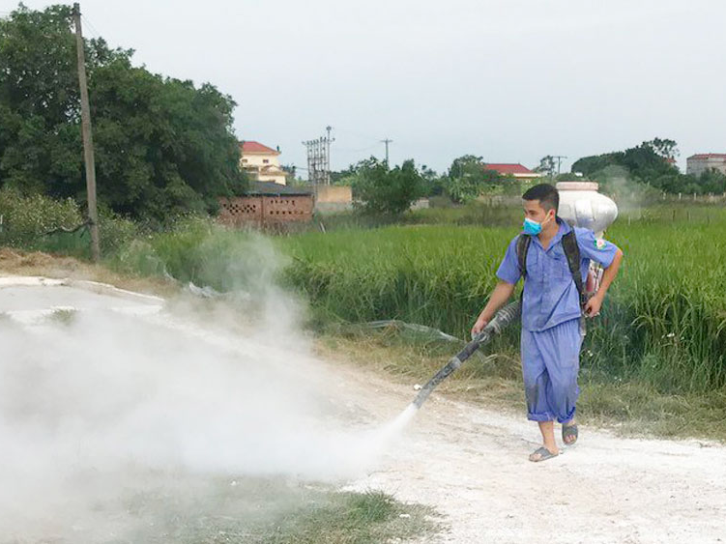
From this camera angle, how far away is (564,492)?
3716mm

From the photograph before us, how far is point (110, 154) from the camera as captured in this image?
71.2ft

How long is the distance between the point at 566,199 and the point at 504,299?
2.83ft

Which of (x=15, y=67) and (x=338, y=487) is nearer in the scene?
(x=338, y=487)

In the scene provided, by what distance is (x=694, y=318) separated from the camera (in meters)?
5.39

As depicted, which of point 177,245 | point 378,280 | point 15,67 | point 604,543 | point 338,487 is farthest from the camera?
point 15,67

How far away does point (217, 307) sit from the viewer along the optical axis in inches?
370

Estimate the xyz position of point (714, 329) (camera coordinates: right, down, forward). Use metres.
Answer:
(2.40, 0.39, 5.29)

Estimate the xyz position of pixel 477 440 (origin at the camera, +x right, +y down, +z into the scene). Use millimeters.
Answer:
(703, 1038, 4738)

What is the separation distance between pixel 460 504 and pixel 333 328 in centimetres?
440

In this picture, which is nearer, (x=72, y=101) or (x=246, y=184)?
(x=72, y=101)

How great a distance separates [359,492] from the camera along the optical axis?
3.69m

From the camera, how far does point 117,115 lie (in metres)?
21.9

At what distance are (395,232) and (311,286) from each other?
359 centimetres

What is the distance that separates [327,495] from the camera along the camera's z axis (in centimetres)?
363

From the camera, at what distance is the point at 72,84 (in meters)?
22.5

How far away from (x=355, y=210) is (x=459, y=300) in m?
19.2

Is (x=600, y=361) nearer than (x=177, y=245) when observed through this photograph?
Yes

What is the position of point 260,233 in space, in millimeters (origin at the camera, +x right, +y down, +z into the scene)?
(-1767, -667, 13125)

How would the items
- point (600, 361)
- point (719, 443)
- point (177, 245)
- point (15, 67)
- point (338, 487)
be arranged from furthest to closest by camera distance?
point (15, 67) → point (177, 245) → point (600, 361) → point (719, 443) → point (338, 487)

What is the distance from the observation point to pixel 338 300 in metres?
8.16

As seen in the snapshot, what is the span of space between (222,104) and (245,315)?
1832 centimetres

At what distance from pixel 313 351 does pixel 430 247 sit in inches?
82.6
